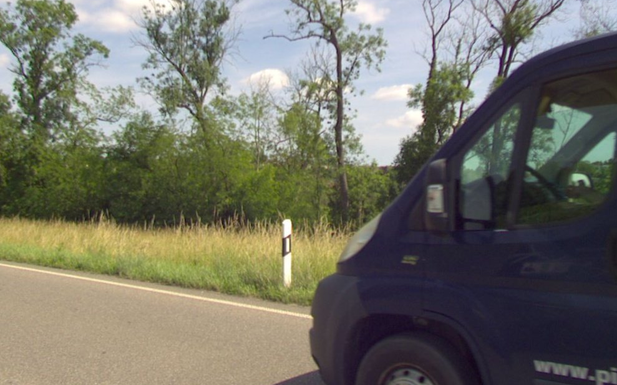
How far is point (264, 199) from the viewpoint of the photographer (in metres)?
41.5

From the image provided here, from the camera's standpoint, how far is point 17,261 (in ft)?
39.2

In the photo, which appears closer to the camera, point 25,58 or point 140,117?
point 140,117

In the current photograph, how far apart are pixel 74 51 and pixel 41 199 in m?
13.1

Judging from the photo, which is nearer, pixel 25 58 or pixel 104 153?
pixel 104 153

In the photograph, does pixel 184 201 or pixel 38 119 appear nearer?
pixel 184 201

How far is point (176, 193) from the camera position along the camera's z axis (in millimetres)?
43726

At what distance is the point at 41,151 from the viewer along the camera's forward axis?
1999 inches

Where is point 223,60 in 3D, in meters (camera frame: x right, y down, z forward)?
(-6.87, -10.08, 48.36)

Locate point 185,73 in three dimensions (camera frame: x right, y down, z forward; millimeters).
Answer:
(-10098, -9377, 49747)

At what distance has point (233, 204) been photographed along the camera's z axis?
40240mm

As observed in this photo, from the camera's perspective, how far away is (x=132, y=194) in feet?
157

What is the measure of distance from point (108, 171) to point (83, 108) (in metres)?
11.7

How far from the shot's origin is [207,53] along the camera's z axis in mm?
48453

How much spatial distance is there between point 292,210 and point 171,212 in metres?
8.94

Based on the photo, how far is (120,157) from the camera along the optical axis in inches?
1846

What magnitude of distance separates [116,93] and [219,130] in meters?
19.8

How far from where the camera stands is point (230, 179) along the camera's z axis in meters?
42.1

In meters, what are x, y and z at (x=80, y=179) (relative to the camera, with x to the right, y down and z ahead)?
(-16.66, -0.96, 44.10)

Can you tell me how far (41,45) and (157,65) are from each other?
1938 centimetres

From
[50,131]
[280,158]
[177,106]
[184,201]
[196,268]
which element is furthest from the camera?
[280,158]

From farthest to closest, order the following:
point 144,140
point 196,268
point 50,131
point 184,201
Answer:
point 50,131 → point 144,140 → point 184,201 → point 196,268

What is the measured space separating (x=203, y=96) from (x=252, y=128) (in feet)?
23.8
